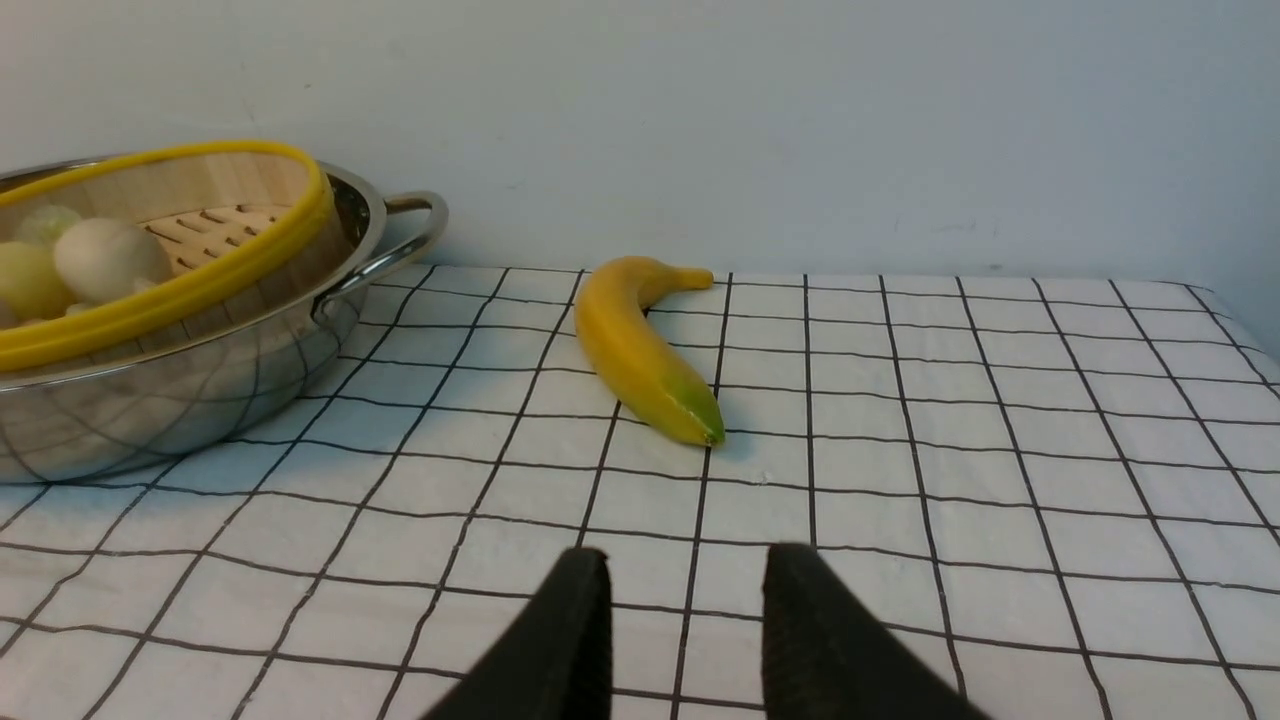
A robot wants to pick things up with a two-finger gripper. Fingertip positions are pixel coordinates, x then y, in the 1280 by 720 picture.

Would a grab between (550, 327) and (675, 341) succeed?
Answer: Yes

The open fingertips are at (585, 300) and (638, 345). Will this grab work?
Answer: No

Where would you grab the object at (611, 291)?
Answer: [[538, 352], [691, 352]]

